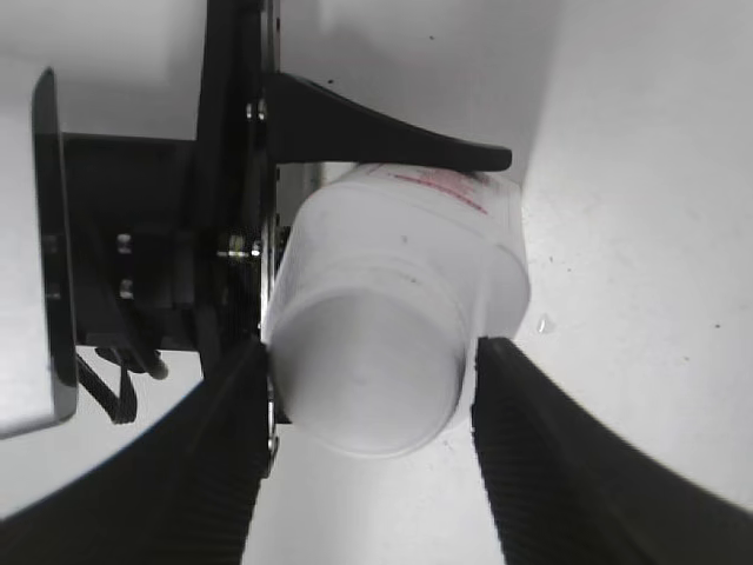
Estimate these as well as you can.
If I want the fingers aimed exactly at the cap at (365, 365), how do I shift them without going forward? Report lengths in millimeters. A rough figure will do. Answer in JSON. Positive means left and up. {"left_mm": 2, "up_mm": 11}
